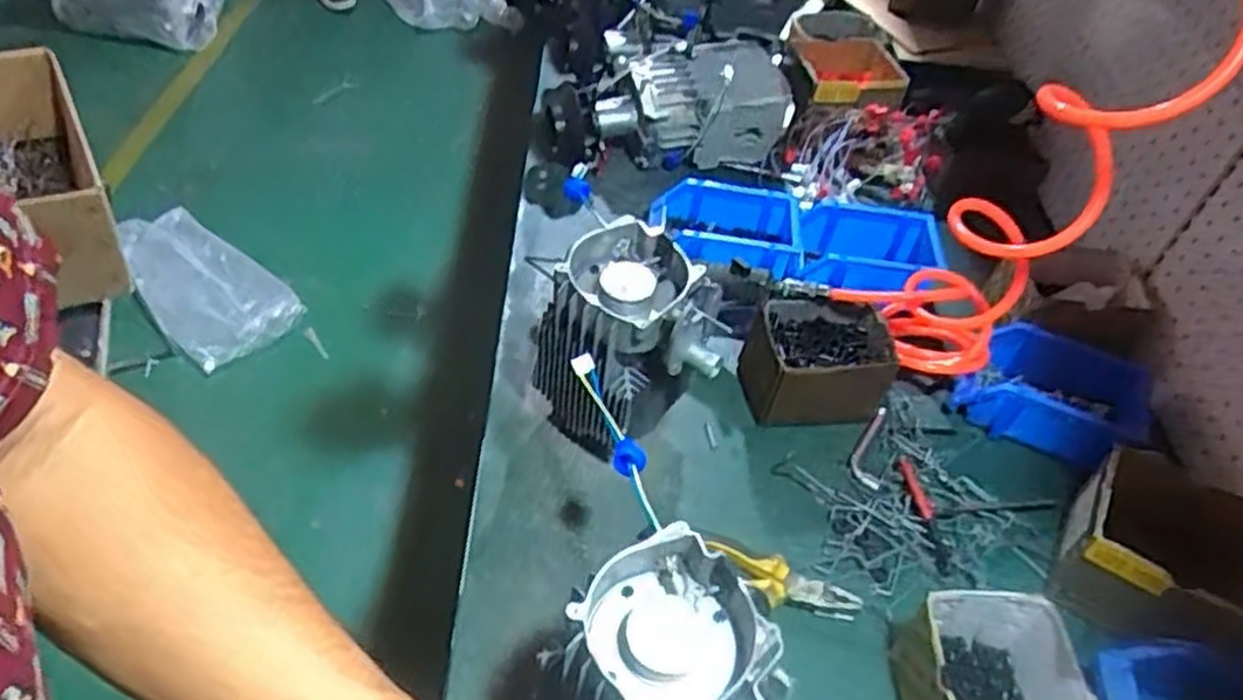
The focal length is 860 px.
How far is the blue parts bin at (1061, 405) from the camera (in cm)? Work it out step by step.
Edge pixels: (964, 376), (1144, 443)
True span ≈ 21.0 cm
Apparent span = √((1144 - 964)² + (443 - 376)²) = 192 px
Depth = focal length · true span / apparent span = 860 · 21.0 / 192 = 94.1 cm
